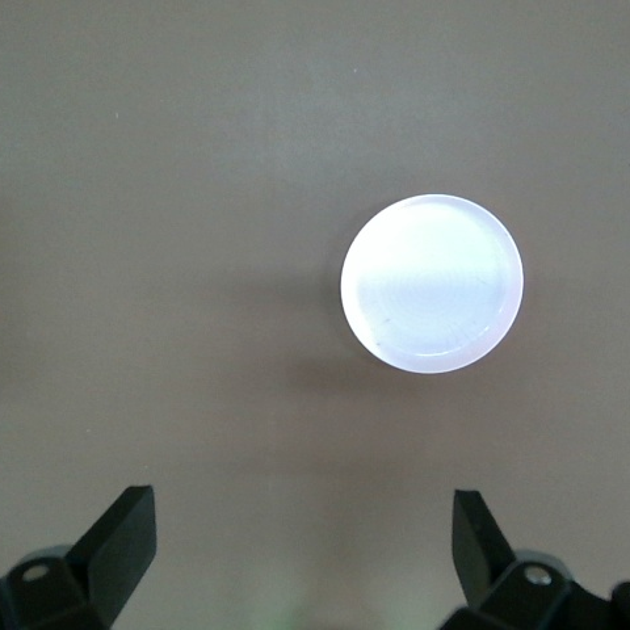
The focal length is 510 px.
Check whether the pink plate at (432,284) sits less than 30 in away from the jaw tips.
yes

